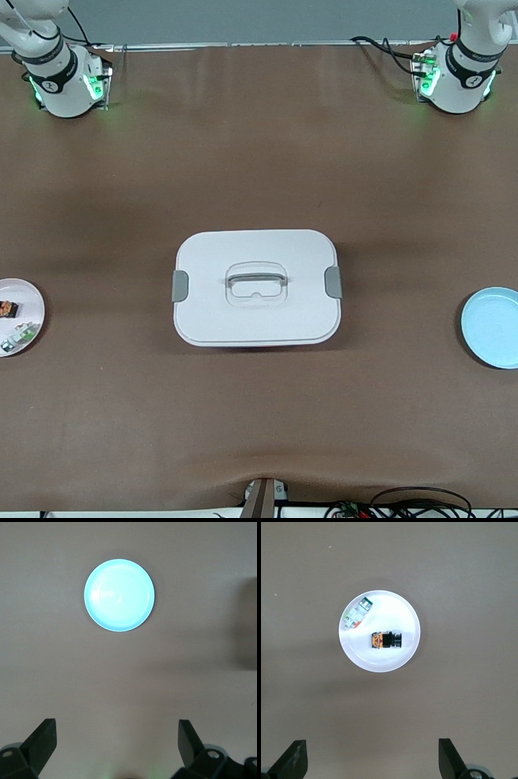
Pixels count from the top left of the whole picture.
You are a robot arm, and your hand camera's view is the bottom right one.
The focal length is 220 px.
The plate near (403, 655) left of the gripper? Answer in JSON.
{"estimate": false}

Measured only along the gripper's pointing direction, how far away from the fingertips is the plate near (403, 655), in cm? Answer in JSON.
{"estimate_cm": 36.6}

